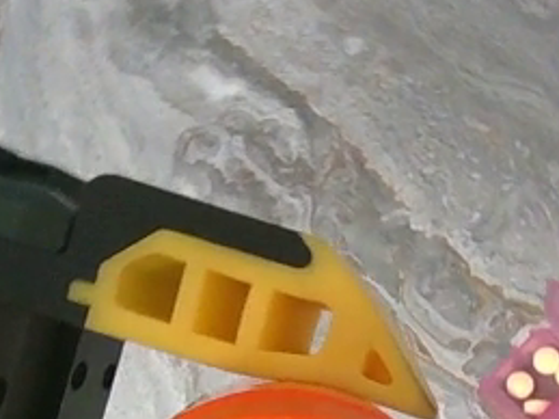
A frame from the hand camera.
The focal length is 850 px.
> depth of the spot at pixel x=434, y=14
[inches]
16.8 in.
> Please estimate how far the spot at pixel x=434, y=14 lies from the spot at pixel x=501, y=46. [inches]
1.6 in.
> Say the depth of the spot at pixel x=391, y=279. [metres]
0.394 m.
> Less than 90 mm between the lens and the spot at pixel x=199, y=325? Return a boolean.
False
